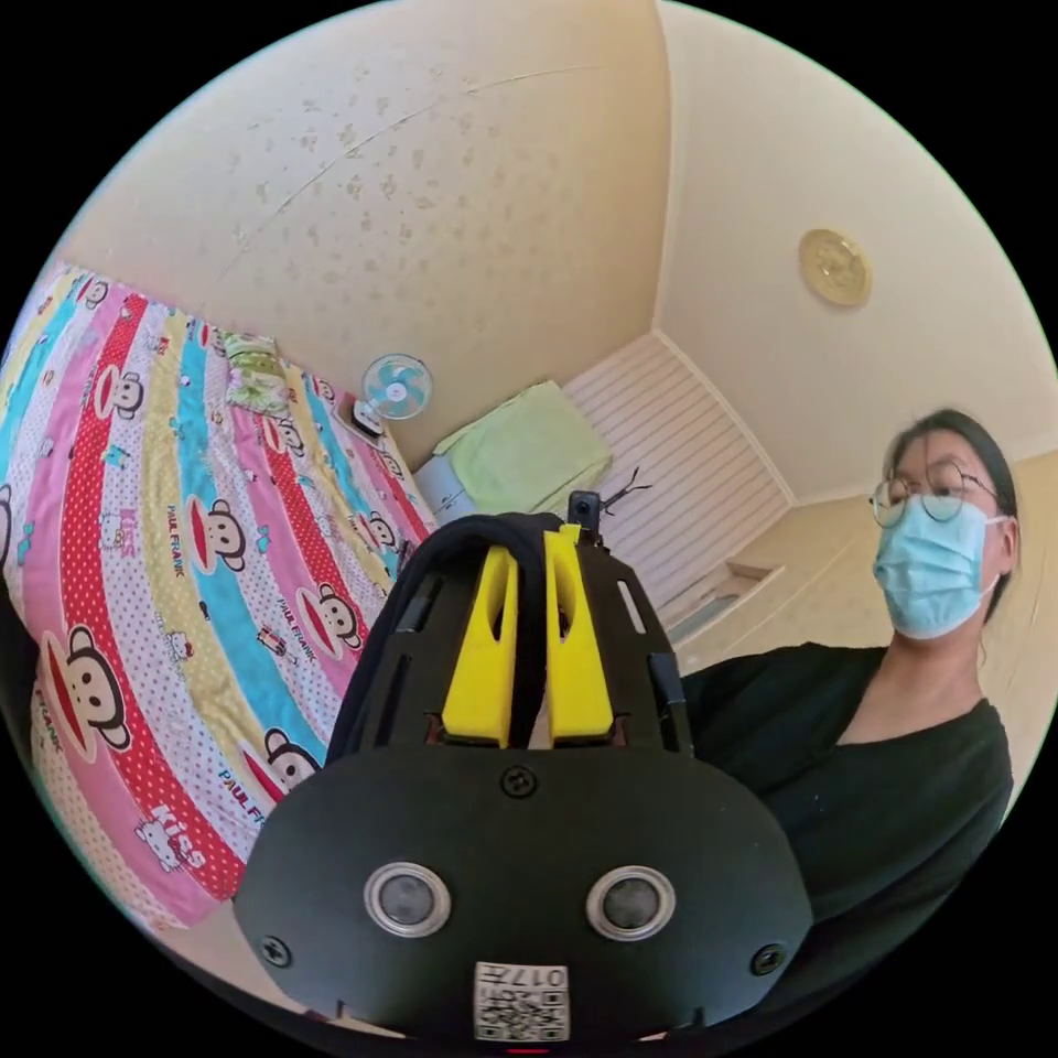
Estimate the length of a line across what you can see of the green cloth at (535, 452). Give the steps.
Real size ≈ 93.2 cm
Edges: (472, 500), (583, 417)
Apparent size = √((583 - 472)² + (500 - 417)²) = 139 px
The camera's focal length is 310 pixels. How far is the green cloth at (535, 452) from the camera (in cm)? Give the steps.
Depth = focal length · real size / apparent size = 310 · 93.2 / 139 = 207.9 cm
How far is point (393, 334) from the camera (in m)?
1.085
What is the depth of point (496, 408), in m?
2.014
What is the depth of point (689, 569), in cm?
196.3
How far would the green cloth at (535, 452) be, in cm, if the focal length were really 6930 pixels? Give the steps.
Depth = focal length · real size / apparent size = 6930 · 93.2 / 139 = 4646.6 cm
